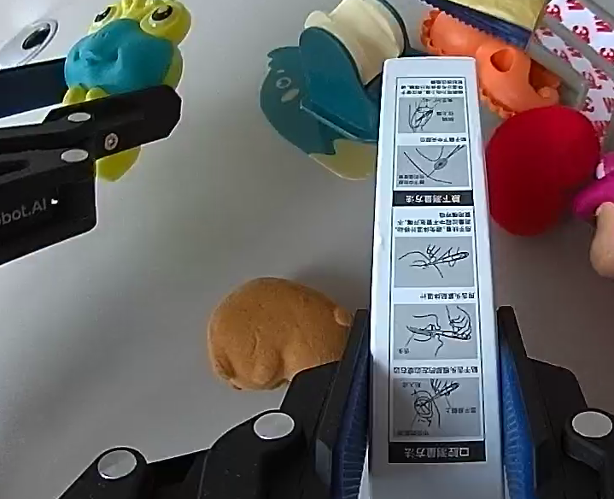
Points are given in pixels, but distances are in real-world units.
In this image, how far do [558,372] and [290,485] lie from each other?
55 millimetres

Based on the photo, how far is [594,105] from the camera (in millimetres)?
177

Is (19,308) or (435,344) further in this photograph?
(19,308)

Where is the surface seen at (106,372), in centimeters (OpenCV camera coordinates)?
(-8.1, 4.8, 19.3)

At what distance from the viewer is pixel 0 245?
0.106m

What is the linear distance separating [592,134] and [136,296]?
0.183m

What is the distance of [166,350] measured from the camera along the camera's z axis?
0.629ft

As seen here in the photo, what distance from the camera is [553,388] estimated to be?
87 mm

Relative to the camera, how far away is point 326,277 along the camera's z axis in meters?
0.191

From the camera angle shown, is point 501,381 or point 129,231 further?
point 129,231

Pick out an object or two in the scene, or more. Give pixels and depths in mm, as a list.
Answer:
- white carton (432, 270): 110 mm
- red-printed white packet (596, 57): 184 mm

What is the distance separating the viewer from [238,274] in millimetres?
201

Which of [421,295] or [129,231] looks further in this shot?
[129,231]

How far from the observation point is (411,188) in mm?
120

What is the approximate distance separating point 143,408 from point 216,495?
124mm

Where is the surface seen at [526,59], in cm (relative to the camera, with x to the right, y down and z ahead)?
(8.8, -7.8, 19.0)

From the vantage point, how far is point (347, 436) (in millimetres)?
83

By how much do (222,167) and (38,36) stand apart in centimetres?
25.4
